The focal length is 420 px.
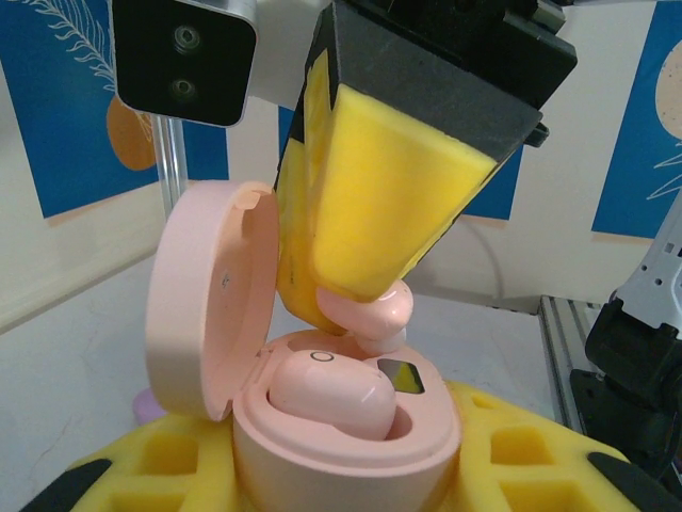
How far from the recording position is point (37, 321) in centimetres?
59.1

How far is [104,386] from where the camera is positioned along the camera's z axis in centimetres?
47.9

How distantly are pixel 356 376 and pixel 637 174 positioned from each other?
27.74 inches

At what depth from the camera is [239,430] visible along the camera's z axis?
0.063 meters

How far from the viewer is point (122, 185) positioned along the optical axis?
751 mm

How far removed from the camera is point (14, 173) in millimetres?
569

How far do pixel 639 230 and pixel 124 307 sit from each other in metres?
0.797

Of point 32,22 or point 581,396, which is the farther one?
point 32,22

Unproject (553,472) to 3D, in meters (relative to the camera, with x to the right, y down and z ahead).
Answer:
(0.029, 0.030, 0.057)

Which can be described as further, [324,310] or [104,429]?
[104,429]

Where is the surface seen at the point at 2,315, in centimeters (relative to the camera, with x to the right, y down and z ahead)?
(-47.5, 8.4, 58.0)

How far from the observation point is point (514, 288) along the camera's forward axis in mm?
729

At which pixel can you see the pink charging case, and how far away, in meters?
(352, 454), 0.056 meters

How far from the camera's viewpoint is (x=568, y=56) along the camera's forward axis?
110 millimetres

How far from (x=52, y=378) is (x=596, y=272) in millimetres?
787

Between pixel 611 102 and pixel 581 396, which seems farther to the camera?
pixel 611 102

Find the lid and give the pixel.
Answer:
(208, 304)

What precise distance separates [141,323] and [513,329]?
543mm

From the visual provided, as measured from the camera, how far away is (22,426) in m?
0.423
